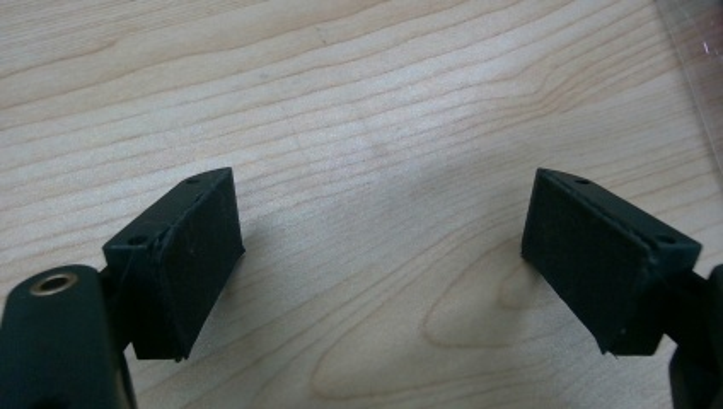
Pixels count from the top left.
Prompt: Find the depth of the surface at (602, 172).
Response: The depth is 112 mm.

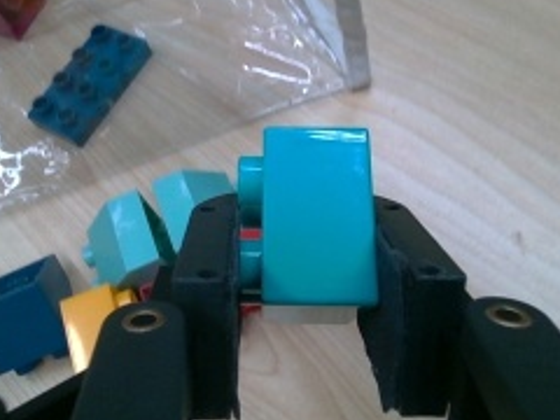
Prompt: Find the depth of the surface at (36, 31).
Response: The depth is 273 mm.

